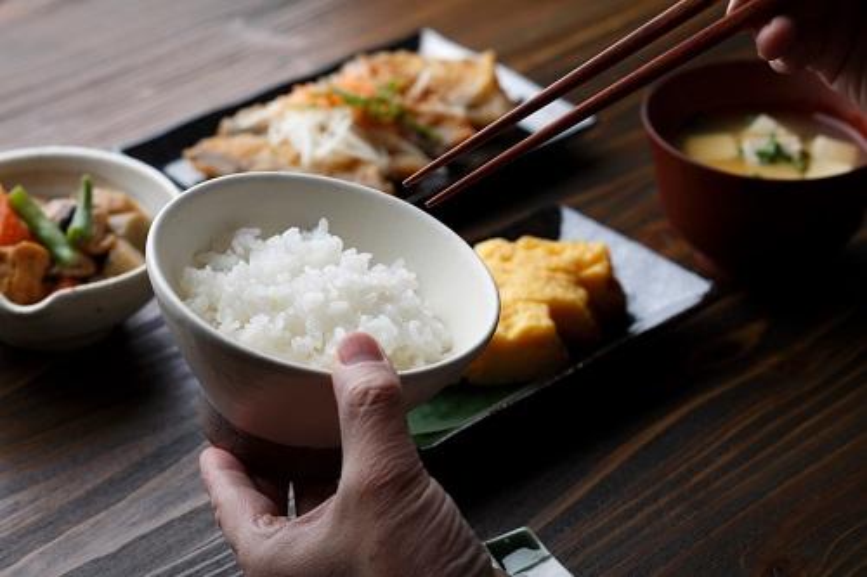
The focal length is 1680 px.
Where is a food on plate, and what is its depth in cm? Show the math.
Position in the image: (361, 120)
Opposite edges: (188, 158), (500, 89)
Span in the image = sqrt((500 - 188)**2 + (158 - 89)**2) = 320 px
Physical span ~ 15.4 cm
Depth = focal length * physical span / span in the image = 1680 * 15.4 / 320 = 80.8 cm
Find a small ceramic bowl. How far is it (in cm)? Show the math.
Position in the image: (363, 229)
Opposite edges: (155, 291), (498, 298)
Span in the image = sqrt((498 - 155)**2 + (298 - 291)**2) = 343 px
Physical span ~ 11.6 cm
Depth = focal length * physical span / span in the image = 1680 * 11.6 / 343 = 56.8 cm
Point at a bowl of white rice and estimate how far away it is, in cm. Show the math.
Position in the image: (311, 295)
Opposite edges: (151, 281), (498, 312)
Span in the image = sqrt((498 - 151)**2 + (312 - 281)**2) = 348 px
Physical span ~ 11.6 cm
Depth = focal length * physical span / span in the image = 1680 * 11.6 / 348 = 56.0 cm
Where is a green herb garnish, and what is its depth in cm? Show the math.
Position in the image: (387, 110)
Opposite edges: (333, 87), (439, 139)
Span in the image = sqrt((439 - 333)**2 + (139 - 87)**2) = 118 px
Physical span ~ 5.7 cm
Depth = focal length * physical span / span in the image = 1680 * 5.7 / 118 = 81.2 cm
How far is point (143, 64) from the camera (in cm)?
89.3
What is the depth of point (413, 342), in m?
0.554
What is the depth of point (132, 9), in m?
0.952
